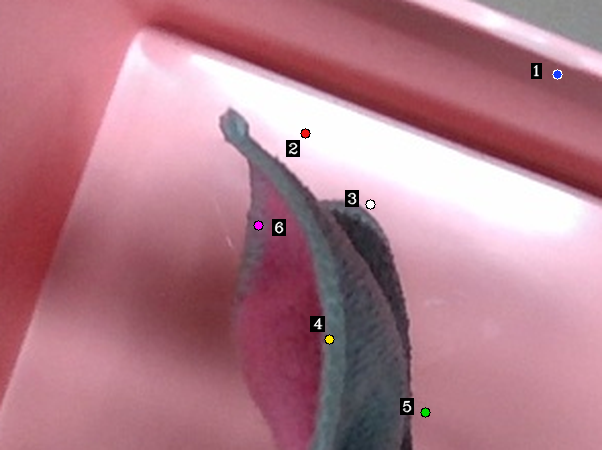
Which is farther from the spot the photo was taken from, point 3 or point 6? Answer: point 3
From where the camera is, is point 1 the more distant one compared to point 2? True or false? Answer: false
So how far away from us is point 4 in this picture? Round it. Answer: 13 cm
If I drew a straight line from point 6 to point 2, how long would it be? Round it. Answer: 6 cm
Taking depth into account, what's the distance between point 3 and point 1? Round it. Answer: 10 cm
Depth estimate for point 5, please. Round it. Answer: 23 cm
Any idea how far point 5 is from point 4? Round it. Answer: 11 cm
